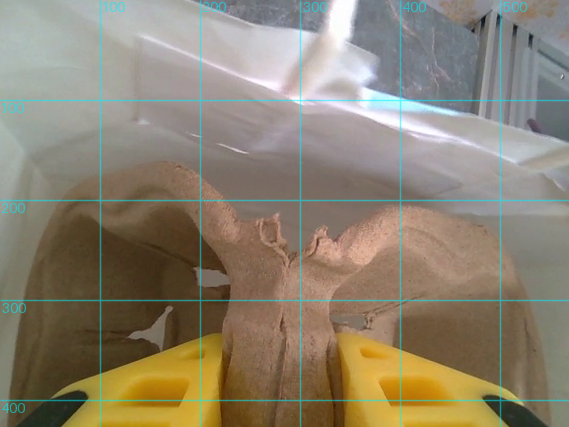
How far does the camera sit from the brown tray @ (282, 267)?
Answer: 81 mm
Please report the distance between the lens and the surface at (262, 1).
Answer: 400 mm
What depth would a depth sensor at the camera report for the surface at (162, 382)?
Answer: 71 mm
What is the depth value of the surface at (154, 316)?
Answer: 134 mm
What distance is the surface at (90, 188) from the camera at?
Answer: 98 mm
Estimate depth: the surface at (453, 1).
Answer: 545 mm
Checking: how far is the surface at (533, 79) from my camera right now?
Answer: 536 mm
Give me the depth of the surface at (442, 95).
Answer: 465 mm
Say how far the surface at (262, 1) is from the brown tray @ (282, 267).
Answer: 396 mm
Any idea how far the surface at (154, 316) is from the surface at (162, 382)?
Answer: 67 mm
